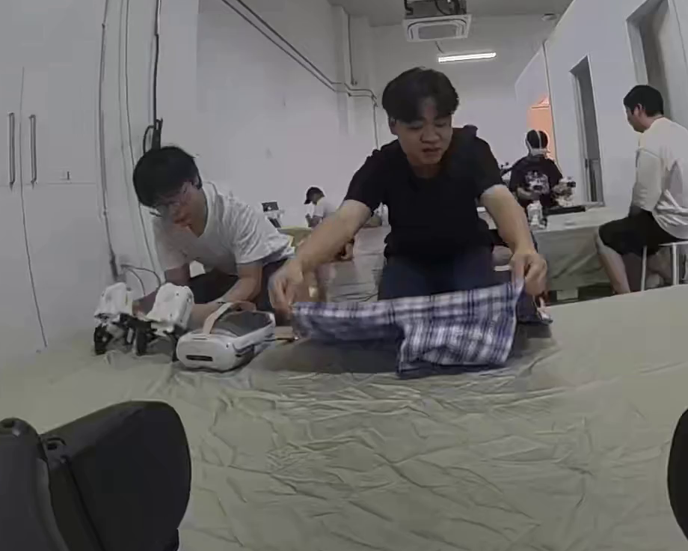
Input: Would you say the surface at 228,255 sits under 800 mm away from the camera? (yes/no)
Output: No.
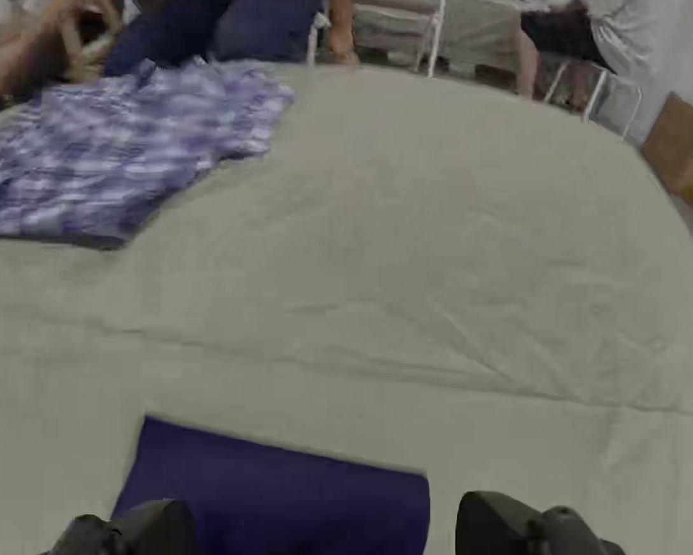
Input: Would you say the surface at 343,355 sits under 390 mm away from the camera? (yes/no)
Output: Yes.
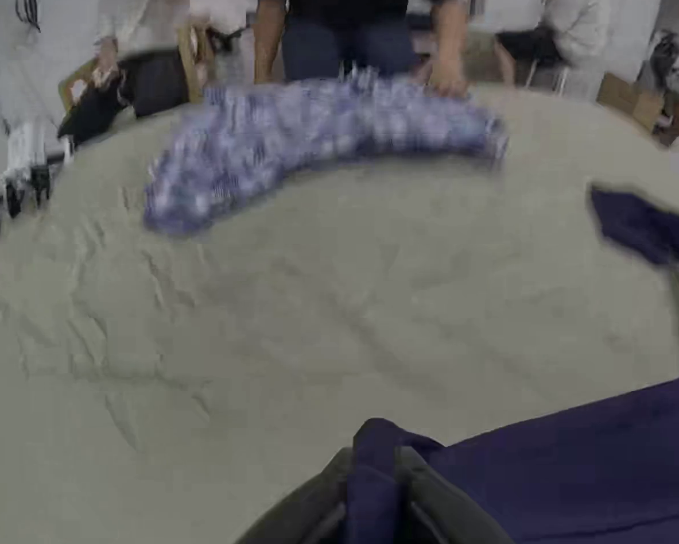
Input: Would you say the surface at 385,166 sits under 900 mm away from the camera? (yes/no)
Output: Yes.
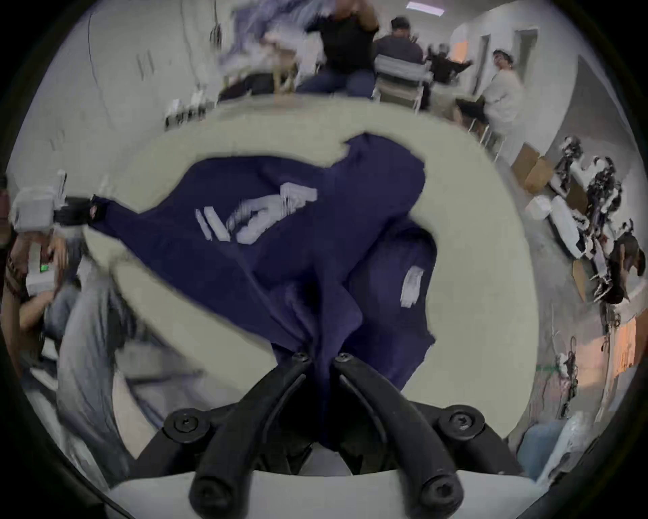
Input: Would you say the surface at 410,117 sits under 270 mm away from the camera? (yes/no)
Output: No.
